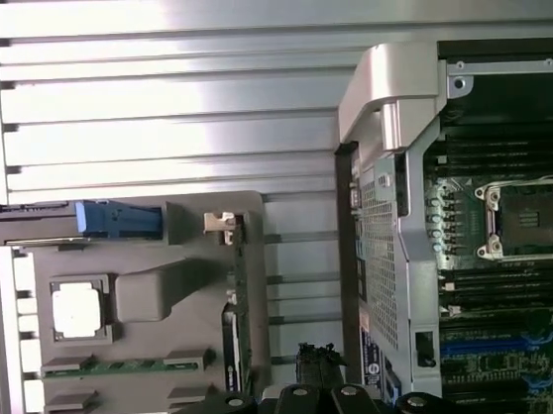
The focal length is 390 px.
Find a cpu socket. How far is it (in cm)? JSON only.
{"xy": [528, 212], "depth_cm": 36.5}
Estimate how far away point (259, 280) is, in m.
0.38
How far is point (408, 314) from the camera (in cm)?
21.5
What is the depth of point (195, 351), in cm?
36.8
